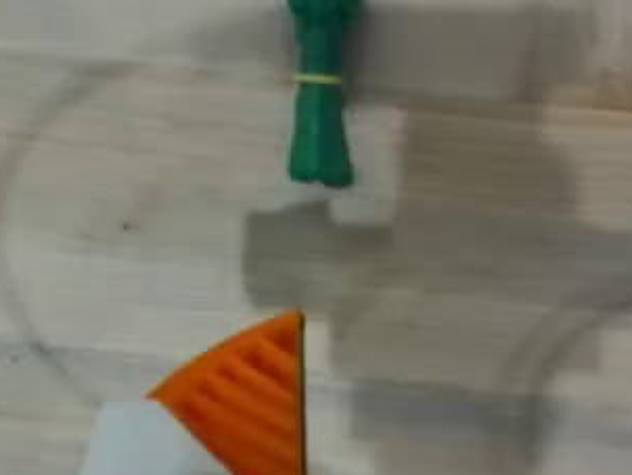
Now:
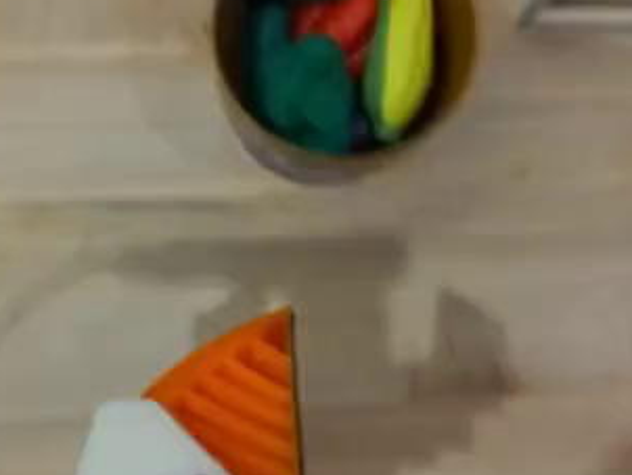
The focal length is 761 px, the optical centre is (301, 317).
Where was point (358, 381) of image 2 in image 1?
[452, 60]
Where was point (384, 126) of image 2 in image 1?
out of view
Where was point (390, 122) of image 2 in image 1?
out of view
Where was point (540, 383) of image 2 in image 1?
out of view
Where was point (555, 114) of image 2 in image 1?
out of view
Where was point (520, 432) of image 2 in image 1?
out of view
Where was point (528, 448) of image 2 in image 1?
out of view
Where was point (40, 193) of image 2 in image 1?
out of view
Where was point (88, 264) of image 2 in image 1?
out of view
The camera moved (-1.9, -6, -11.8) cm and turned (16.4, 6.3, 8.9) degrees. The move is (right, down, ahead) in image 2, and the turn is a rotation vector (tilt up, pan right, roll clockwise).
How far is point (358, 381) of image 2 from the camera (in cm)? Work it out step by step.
In image 1: (452, 60)
Lens distortion: small
With the camera's turn undone = (452, 60) rotated by (-16.4, -6.3, -8.9) degrees = (338, 276)
Disparity in y = 276 - 381 = -105 px
Pixels from centre = 276 - 317 = -41 px
Depth = (focal length · move down - pixels from centre · move ahead) / disparity = (761 · (-6) - (-41) · (-11.8)) / (-105) = (-4566 - 483.8) / (-105) = -5049.8 / (-105) = 48.1 cm
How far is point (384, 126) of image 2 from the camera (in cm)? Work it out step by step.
In image 1: out of view, so can't triangulate
Estimated depth ≈ 40.5 cm
